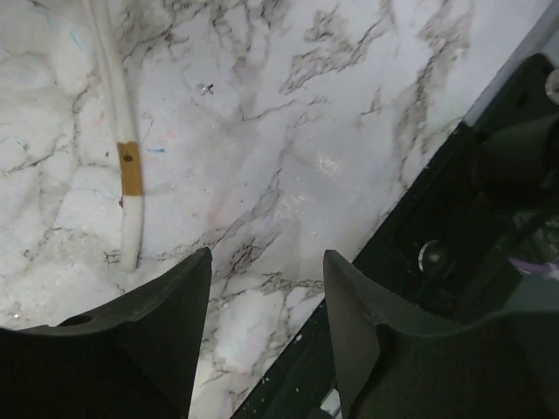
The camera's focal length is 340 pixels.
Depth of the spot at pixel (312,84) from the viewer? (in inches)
9
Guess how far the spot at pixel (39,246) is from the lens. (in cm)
19
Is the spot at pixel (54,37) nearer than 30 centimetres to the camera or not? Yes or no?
yes
